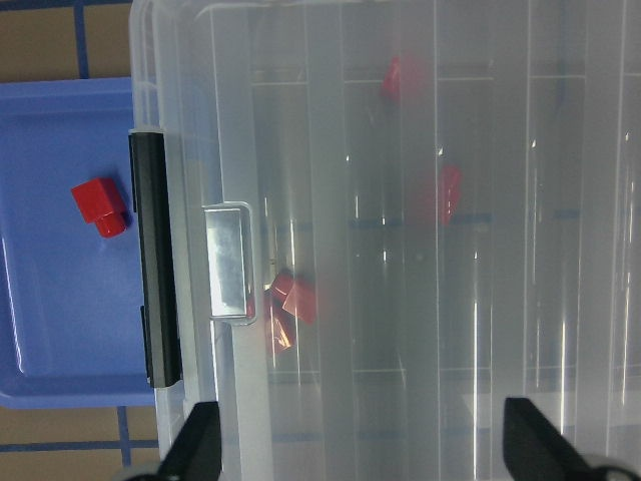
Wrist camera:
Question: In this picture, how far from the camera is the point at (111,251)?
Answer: Approximately 489 millimetres

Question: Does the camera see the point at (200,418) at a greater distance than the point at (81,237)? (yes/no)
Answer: No

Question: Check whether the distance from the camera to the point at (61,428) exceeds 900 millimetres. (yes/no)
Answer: No

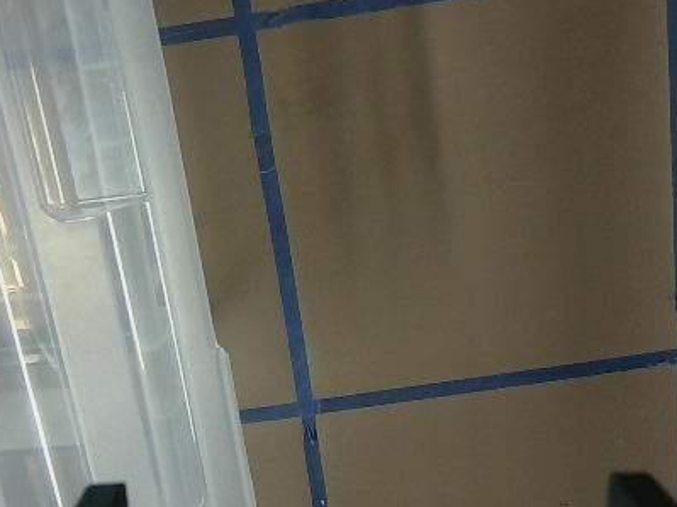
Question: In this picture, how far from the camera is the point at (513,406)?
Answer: Approximately 511 millimetres

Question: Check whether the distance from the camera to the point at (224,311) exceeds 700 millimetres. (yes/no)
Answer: No

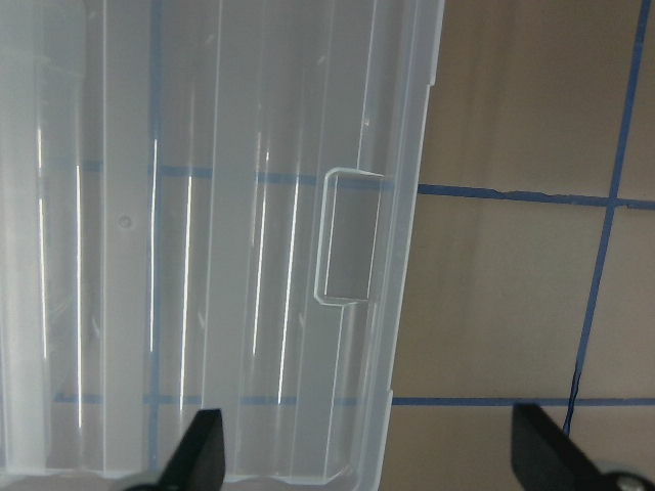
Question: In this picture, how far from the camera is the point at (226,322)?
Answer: Approximately 493 millimetres

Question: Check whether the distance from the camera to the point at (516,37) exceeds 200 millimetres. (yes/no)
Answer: Yes

